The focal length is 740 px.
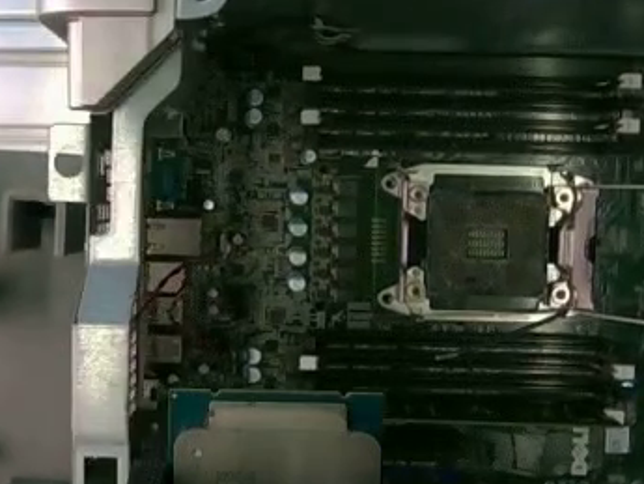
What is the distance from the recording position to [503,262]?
1.220 ft

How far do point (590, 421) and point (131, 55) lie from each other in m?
0.273

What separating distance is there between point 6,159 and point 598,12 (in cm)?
27.7

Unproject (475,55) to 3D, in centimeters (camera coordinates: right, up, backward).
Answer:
(7.3, 9.1, -36.5)

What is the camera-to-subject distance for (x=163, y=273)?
33.3cm

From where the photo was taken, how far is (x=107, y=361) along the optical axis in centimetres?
20.9

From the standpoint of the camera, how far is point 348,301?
0.368 m

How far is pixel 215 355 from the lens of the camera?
362 millimetres

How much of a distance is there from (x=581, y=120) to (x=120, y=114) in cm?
23.9

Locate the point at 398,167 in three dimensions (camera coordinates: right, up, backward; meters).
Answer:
(0.036, 0.037, -0.367)

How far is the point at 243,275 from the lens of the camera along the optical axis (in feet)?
1.192

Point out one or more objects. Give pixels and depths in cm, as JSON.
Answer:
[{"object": "cpu socket", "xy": [476, 243], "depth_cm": 37.0}]

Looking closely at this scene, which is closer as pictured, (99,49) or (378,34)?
(99,49)

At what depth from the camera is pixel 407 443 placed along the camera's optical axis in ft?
1.231

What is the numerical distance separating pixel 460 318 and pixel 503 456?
7.2cm

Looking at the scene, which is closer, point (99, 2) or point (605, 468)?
point (99, 2)

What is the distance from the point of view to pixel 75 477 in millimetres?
212

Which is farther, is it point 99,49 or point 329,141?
point 329,141
